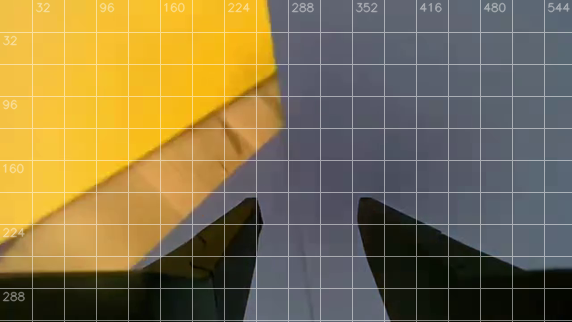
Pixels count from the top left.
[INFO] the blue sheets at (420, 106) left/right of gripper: right
